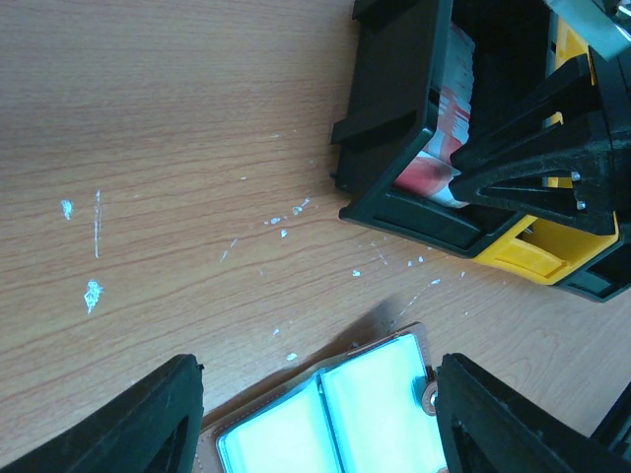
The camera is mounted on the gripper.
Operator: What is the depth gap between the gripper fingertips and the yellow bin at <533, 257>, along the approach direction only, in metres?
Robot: About 0.198 metres along the axis.
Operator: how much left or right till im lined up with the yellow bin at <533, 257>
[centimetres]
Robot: From here, 17.1 centimetres to the right.
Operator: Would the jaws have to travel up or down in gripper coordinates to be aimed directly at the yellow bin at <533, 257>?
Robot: You'd move down.
